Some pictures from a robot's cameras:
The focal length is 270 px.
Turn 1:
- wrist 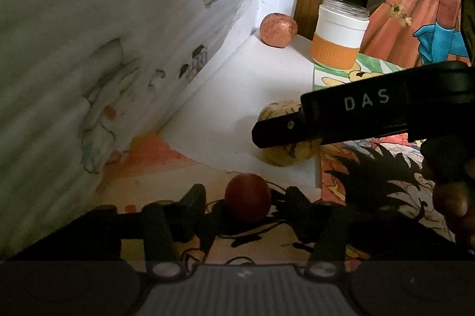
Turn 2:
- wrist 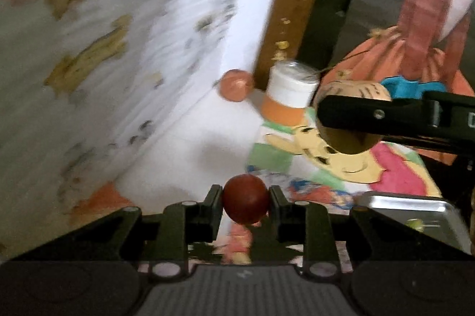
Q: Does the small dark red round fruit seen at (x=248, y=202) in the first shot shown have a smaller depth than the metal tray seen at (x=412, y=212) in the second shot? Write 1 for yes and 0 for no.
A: 1
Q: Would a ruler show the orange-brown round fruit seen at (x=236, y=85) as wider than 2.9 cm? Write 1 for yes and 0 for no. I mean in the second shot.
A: 1
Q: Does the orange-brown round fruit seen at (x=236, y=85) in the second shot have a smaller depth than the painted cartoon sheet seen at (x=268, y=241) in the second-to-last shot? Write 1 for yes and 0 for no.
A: 0
